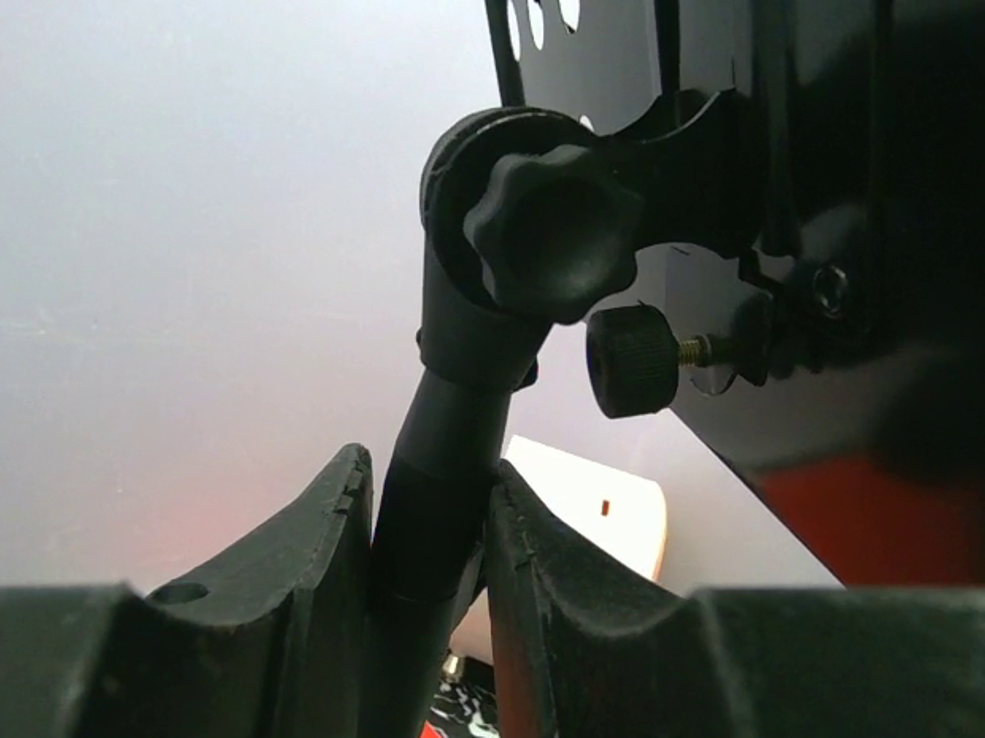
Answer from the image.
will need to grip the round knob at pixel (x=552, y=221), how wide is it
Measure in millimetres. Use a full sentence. For the round knob at pixel (x=552, y=221), the width is 28 mm.
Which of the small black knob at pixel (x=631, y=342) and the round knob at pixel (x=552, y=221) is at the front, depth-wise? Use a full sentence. Between the small black knob at pixel (x=631, y=342) and the round knob at pixel (x=552, y=221), the one closer to the camera is the round knob.
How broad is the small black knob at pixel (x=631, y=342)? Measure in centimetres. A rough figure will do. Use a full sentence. A gripper closing on the small black knob at pixel (x=631, y=342) needs an opening of about 2 cm.
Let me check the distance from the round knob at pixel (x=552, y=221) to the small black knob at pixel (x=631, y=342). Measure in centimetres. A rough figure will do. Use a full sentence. The Euclidean distance from the round knob at pixel (x=552, y=221) to the small black knob at pixel (x=631, y=342) measures 4 cm.
